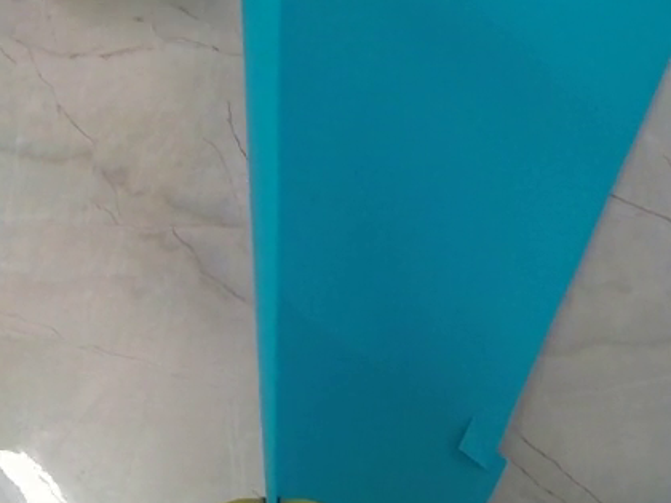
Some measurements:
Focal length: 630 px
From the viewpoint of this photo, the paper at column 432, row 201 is one hundred twenty-six millimetres away.
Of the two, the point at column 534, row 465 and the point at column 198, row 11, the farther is the point at column 198, row 11.
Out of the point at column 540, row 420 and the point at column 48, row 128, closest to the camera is the point at column 540, row 420.
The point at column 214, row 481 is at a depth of one hundred eighteen millimetres.
